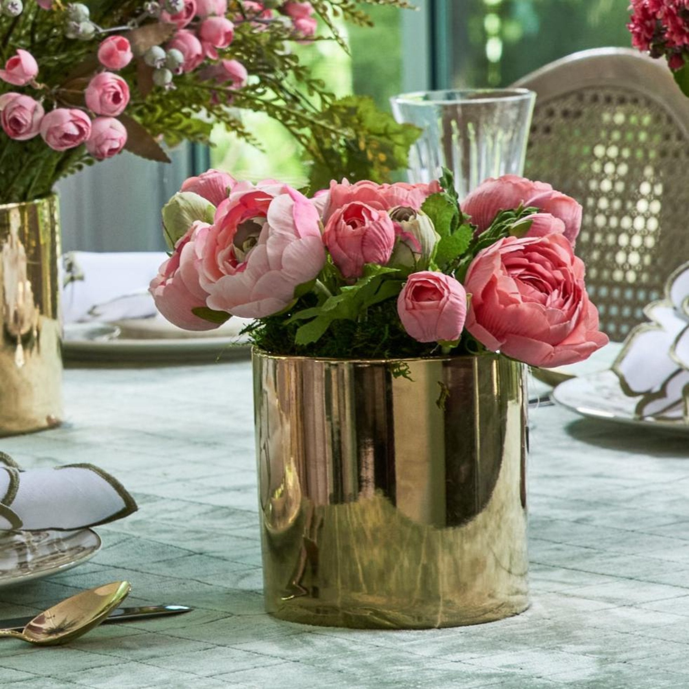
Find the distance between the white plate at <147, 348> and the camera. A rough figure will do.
about 193 centimeters
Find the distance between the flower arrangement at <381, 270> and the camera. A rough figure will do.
about 116 centimeters
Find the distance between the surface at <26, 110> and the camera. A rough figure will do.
about 156 centimeters
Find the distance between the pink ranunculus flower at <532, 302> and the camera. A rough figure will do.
about 115 centimeters
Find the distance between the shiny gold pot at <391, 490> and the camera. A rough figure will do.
about 119 centimeters
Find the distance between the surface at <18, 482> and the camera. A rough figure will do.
about 130 centimeters
